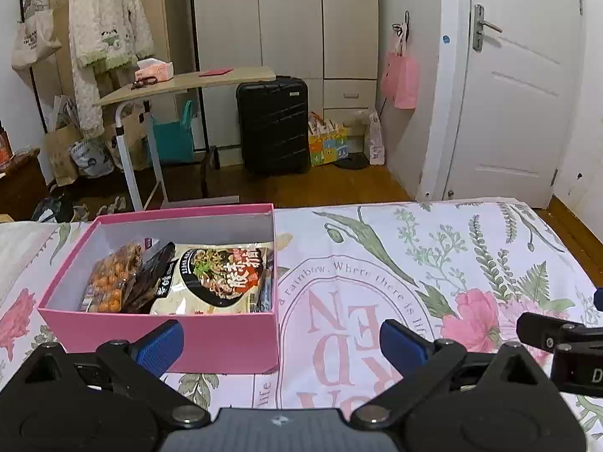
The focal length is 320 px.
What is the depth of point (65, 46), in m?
1.198
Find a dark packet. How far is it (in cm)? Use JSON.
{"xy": [139, 300], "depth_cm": 33.7}
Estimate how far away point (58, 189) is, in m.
1.521
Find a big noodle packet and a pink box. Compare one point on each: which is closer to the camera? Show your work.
Big noodle packet: at (205, 279), depth ≈ 36.2 cm
Pink box: at (221, 343), depth ≈ 30.5 cm
Compare the depths: 30.5 < 36.2
Closer: pink box
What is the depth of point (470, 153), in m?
1.264
